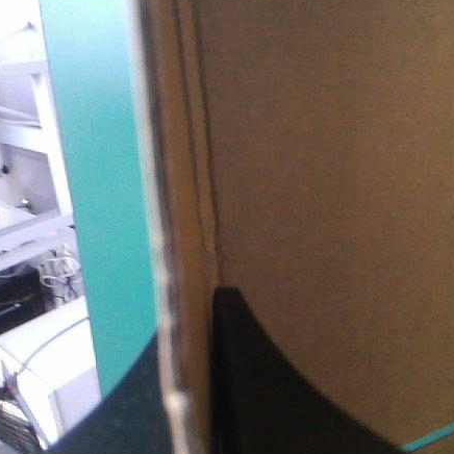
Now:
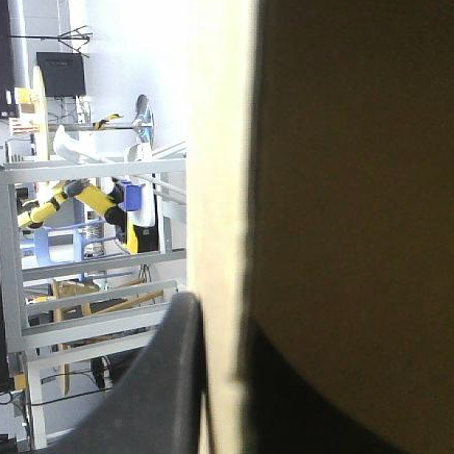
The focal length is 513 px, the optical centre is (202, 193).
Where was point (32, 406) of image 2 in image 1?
out of view
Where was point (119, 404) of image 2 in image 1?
on the gripper
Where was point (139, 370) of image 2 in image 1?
on the gripper
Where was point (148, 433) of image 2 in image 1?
on the gripper
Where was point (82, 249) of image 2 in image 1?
out of view
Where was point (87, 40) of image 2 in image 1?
out of view
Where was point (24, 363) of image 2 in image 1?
out of view
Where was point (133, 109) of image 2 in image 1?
out of view
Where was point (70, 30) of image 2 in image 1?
out of view
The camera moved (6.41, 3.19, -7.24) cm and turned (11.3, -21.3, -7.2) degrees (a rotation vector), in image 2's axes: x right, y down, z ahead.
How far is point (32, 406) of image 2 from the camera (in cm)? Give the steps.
In image 1: out of view, so can't triangulate
Estimated depth: about 195.5 cm
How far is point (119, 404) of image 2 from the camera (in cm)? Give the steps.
In image 1: it moves with the camera, so can't triangulate
Estimated depth: about 7.4 cm
